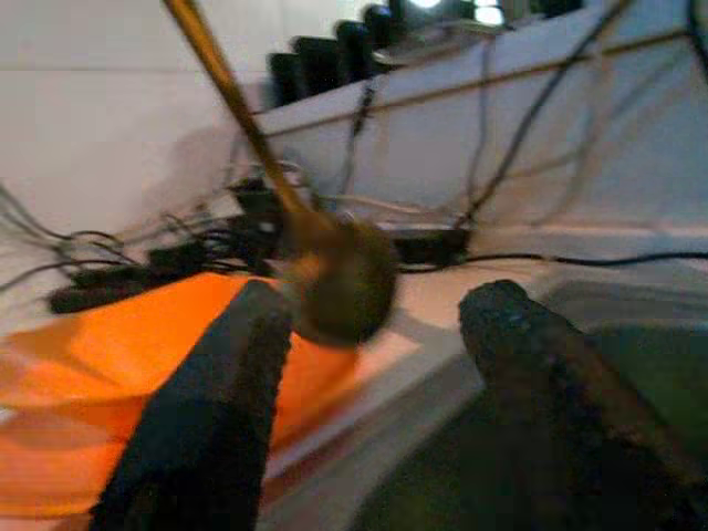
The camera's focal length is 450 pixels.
Prompt: Identify whichever of the spot at x=610, y=39 and the spot at x=453, y=33 lies farther from the camera.
Response: The spot at x=453, y=33 is the farther one.

Prompt: how far the spot at x=344, y=376 from the spot at x=528, y=247
Response: About 29.4 cm apart.

Prompt: Distance, the spot at x=222, y=79 to the spot at x=626, y=33?
Response: It comes to 38.0 cm.

Prompt: Find the distance between the spot at x=626, y=33 and the camera.
Response: Roughly 35.4 cm.

Prompt: Quick sanity check: the spot at x=667, y=34 more than 74 cm out from the camera? Yes or no?
Response: no

Prompt: Is the spot at x=344, y=376 set back farther from the camera than the spot at x=222, y=79? Yes or no?
Response: yes

